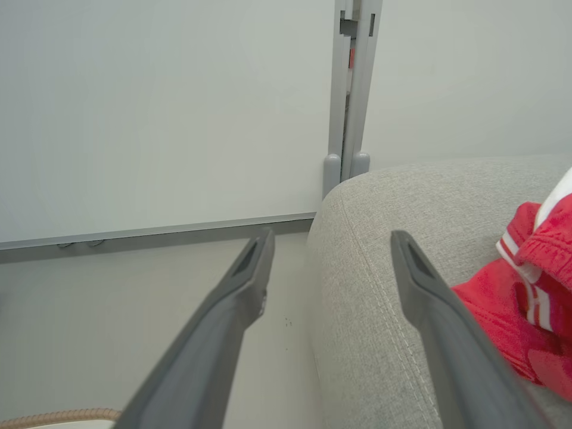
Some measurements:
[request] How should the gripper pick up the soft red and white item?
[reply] Pinch a raised fold of the fabric between the fingers and lift it gently so it doesn't snag.
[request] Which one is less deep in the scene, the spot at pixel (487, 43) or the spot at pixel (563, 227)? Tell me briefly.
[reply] The spot at pixel (563, 227) is closest.
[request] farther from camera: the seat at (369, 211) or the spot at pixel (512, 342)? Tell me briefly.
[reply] My answer is the seat at (369, 211).
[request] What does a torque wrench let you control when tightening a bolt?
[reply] How much twisting force is applied
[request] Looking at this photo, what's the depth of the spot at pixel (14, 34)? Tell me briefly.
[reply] Somewhere near 0.461m.
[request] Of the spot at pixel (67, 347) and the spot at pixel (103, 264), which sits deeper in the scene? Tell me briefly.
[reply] the spot at pixel (103, 264)
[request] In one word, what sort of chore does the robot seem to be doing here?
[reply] Tidying
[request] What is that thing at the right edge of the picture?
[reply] It is a crumpled piece of red fabric with white stripes, probably a garment.
